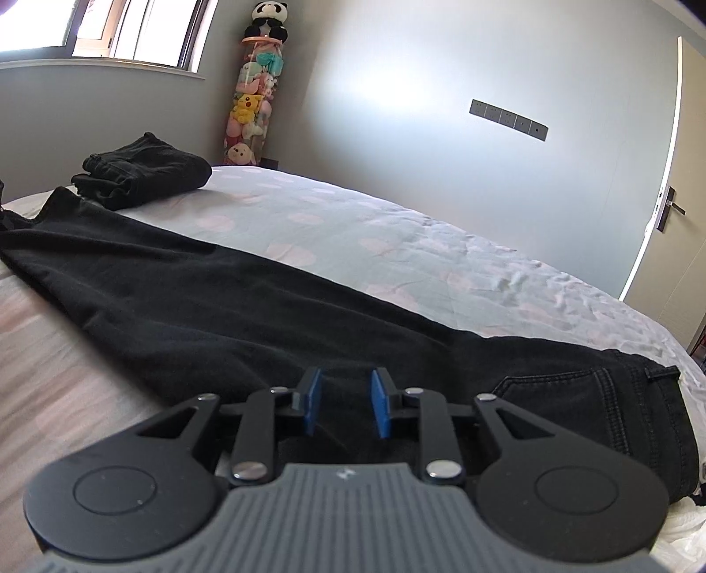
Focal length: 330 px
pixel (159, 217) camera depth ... 18.8 inches
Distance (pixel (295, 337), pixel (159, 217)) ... 15.1 inches
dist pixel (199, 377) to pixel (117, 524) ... 6.2 inches
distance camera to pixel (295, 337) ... 10.3 inches
